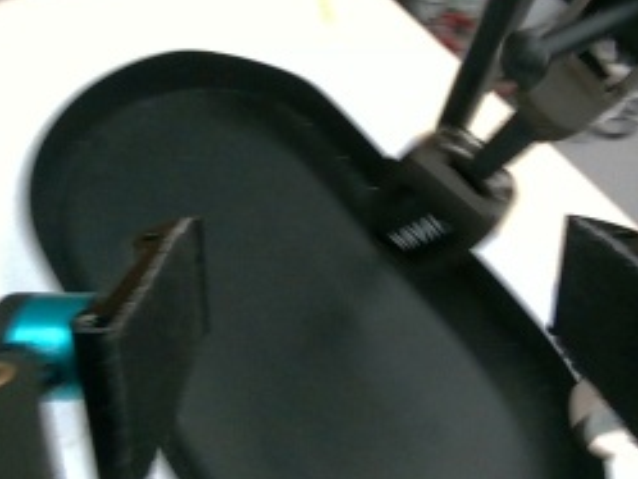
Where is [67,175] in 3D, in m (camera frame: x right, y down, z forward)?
(-0.124, -0.032, 0.276)

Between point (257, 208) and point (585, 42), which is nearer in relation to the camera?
point (585, 42)

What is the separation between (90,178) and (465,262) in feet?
0.611

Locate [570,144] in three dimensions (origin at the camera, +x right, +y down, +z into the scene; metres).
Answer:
(0.533, -0.202, 1.174)

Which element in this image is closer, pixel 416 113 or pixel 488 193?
pixel 488 193

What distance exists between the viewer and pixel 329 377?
241 mm

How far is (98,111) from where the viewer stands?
0.287 m

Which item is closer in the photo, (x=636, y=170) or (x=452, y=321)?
(x=452, y=321)

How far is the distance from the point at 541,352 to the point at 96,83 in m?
0.243

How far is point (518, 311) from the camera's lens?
0.239 meters

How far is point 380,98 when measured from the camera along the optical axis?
13.71 inches

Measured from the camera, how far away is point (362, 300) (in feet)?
0.846

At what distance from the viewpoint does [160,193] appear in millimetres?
277

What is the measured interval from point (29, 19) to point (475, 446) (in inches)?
14.16

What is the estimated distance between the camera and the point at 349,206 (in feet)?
0.926

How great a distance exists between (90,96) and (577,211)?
10.84 inches

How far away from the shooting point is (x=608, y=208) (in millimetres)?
330

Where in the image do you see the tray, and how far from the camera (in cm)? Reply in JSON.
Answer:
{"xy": [293, 436], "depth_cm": 22.8}
